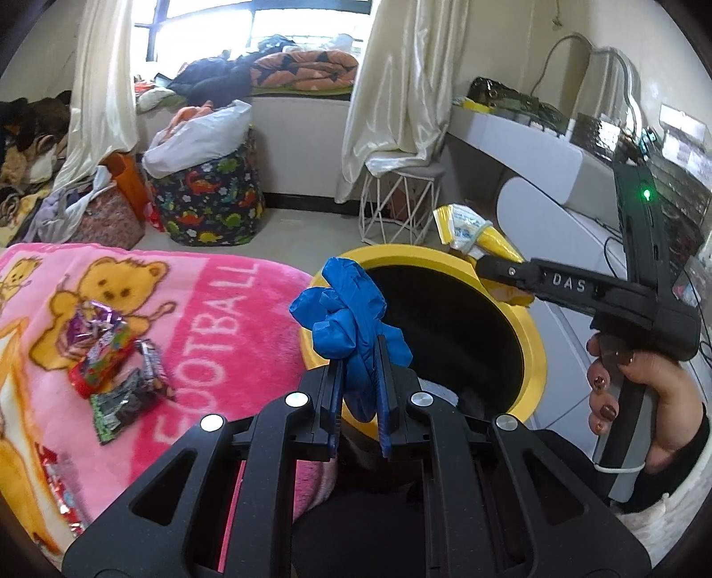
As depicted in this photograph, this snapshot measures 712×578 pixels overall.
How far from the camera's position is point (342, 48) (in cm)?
104.3

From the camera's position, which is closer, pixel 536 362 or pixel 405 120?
pixel 536 362

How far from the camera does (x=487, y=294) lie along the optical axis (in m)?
0.341

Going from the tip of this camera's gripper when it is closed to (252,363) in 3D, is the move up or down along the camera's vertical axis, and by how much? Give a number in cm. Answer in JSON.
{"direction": "down", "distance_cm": 3.9}

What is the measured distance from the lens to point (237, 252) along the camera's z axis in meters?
1.158

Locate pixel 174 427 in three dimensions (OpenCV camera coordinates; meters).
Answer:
(-0.146, 0.117, 0.162)

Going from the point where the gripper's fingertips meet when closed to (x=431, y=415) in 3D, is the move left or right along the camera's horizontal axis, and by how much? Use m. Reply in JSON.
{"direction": "right", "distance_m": 0.022}

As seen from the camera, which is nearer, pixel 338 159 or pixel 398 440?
pixel 398 440

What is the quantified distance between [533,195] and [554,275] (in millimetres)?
597

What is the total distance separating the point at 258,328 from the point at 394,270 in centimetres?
19.3

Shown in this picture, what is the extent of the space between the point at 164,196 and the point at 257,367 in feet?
3.565

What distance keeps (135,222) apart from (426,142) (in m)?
1.494

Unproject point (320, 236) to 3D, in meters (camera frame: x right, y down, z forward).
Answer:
(-0.177, -0.232, 1.347)

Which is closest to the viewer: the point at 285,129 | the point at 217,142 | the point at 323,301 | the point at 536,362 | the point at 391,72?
the point at 323,301

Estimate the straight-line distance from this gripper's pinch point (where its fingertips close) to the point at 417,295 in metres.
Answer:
0.273

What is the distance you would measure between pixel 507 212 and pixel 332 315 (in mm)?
761

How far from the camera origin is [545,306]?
1.689ft

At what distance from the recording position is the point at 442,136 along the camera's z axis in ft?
3.522

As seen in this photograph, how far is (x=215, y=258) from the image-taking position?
0.331 metres

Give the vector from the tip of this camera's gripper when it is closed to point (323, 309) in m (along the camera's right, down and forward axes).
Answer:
(-0.014, -0.023, -0.009)

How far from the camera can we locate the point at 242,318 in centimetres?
26.6

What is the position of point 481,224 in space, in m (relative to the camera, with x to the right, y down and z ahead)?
(0.100, -0.046, 0.199)

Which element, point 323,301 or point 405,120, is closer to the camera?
point 323,301

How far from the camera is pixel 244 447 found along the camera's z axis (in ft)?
0.205

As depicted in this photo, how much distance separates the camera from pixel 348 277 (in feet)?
0.396

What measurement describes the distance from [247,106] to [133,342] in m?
1.165

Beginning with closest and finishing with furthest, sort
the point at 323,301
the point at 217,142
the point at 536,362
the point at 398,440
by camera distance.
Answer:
the point at 398,440 → the point at 323,301 → the point at 536,362 → the point at 217,142
